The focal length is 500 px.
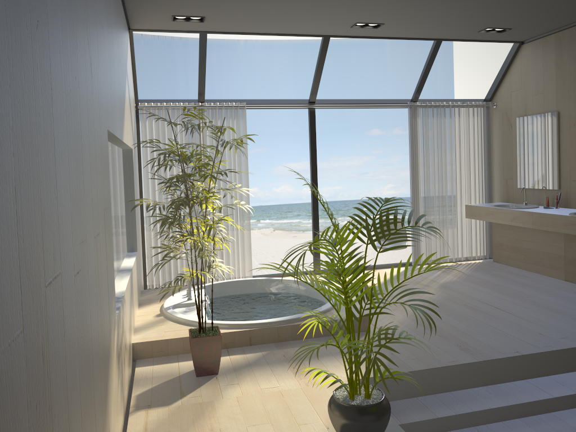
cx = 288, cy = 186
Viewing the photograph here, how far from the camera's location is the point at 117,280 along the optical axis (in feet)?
10.4

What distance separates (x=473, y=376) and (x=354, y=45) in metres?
14.5

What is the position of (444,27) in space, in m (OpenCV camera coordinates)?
(1.66, -1.68, 5.26)

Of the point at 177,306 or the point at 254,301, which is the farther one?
the point at 254,301

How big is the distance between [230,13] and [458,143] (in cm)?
350

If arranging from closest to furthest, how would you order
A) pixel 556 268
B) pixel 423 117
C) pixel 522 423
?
1. pixel 522 423
2. pixel 556 268
3. pixel 423 117

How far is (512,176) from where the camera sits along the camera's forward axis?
6312 mm

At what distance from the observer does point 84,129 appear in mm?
1771

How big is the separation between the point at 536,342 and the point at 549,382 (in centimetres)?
33

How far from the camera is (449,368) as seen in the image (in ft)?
10.7

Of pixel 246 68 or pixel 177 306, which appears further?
pixel 246 68

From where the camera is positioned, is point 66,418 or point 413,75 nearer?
point 66,418

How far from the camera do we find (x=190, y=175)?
3013 mm

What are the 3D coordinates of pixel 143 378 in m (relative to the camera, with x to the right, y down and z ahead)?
(-0.94, 1.25, 3.22)

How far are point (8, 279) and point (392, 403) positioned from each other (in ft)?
9.26

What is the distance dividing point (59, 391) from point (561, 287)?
5.22 meters

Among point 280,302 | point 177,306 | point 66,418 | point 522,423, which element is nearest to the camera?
point 66,418

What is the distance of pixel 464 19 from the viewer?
5016 millimetres

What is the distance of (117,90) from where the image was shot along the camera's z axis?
129 inches

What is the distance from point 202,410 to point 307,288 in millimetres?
2415

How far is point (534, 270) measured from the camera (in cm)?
582

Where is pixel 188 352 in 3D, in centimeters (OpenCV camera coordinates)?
(-73, 121, 364)

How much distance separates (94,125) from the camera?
80.0 inches
